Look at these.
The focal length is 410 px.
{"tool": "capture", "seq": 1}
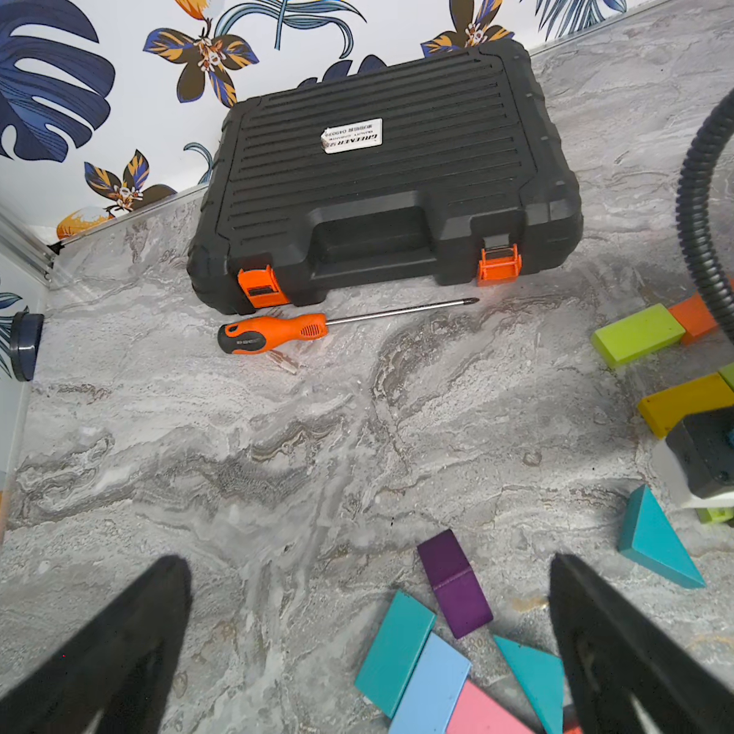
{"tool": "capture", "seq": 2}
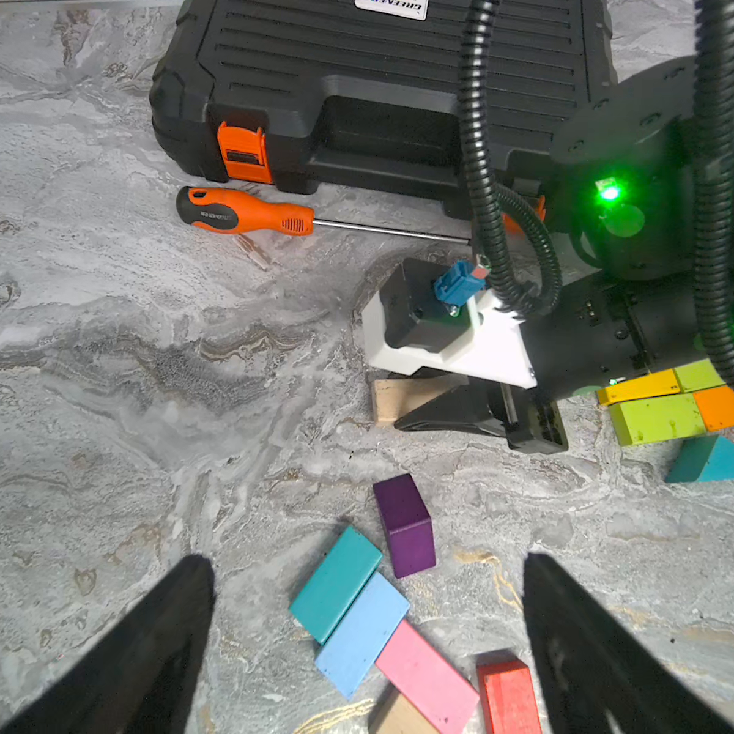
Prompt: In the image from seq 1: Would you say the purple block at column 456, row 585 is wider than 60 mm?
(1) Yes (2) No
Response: (2) No

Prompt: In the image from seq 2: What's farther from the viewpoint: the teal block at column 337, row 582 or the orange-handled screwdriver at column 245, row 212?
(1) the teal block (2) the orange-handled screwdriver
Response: (2) the orange-handled screwdriver

